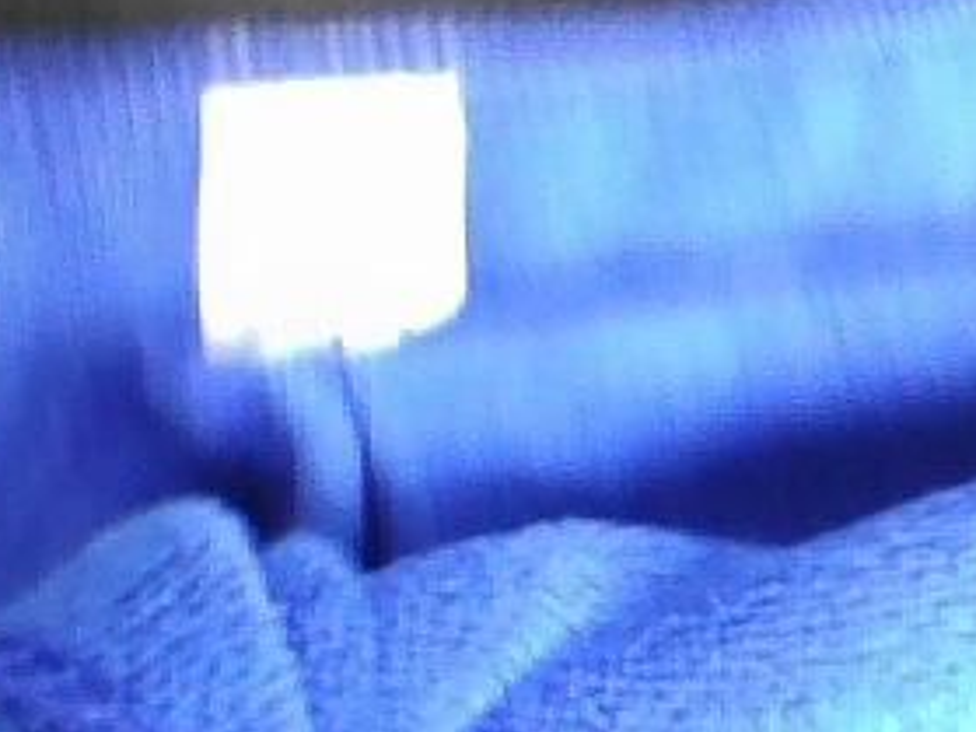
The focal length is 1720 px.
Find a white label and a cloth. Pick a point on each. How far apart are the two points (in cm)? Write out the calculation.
White label: pixel (330, 236), depth ≈ 16.2 cm
Cloth: pixel (851, 597), depth ≈ 16.7 cm
Difference in the image plane ≈ 6.1 cm
Depth difference = 16.7 - 16.2 = 0.5 cm
Straight-line distance = √(difference in the image plane² + depth difference²) = √(6.1² + 0.5²) = 6.1 cm
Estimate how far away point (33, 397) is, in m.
0.156
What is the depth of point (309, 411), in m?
0.163
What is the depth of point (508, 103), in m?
0.168
